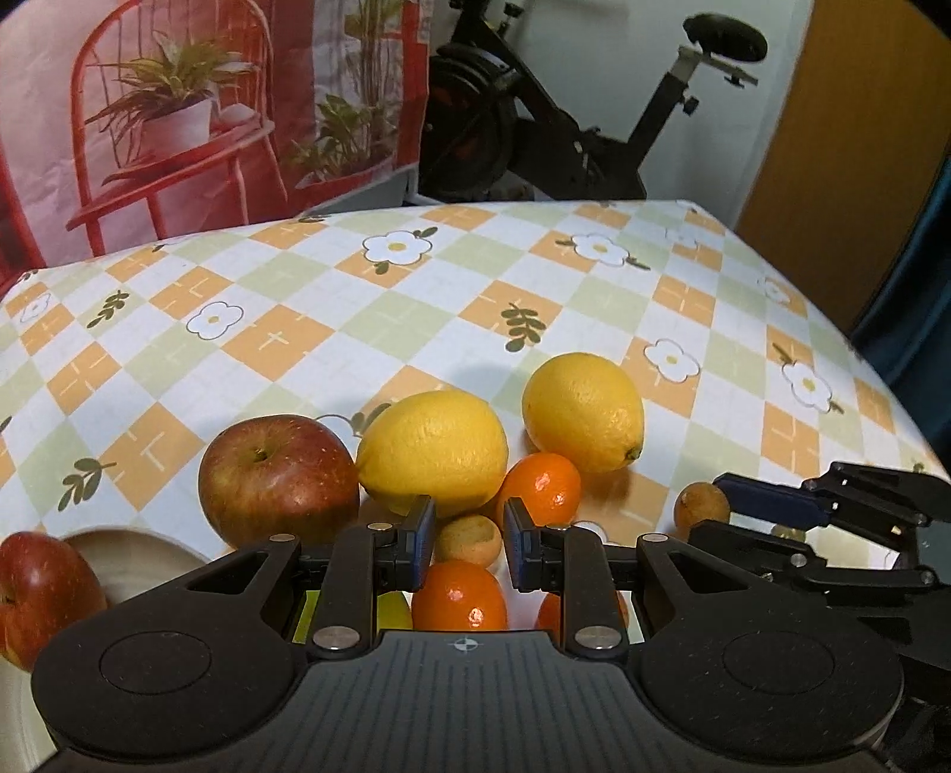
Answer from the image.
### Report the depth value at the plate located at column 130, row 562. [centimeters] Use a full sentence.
The depth of the plate located at column 130, row 562 is 14.9 centimeters.

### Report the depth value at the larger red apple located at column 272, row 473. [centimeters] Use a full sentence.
The depth of the larger red apple located at column 272, row 473 is 14.7 centimeters.

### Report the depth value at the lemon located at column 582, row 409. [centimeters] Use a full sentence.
The depth of the lemon located at column 582, row 409 is 19.2 centimeters.

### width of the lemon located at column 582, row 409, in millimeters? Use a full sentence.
The breadth of the lemon located at column 582, row 409 is about 57 millimeters.

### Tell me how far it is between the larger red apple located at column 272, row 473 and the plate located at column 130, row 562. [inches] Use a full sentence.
A string stretched from the larger red apple located at column 272, row 473 to the plate located at column 130, row 562 would measure 3.8 inches.

